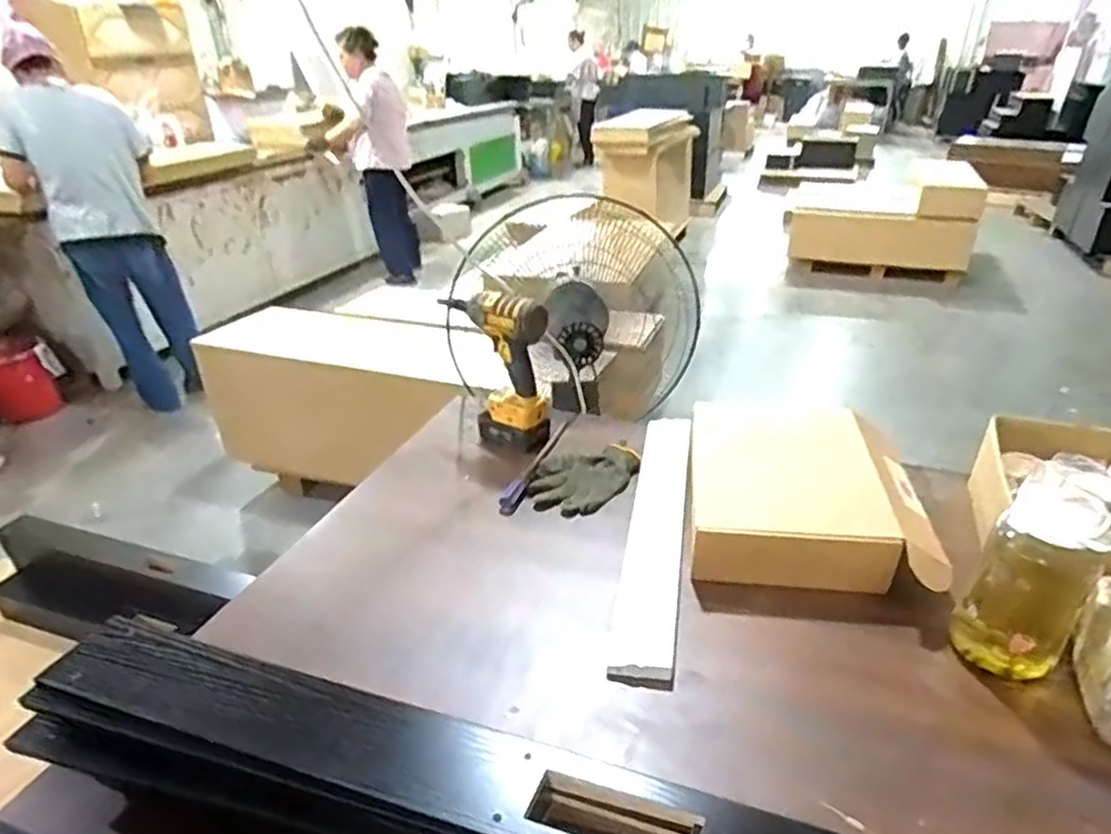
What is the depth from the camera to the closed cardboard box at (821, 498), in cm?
100.8
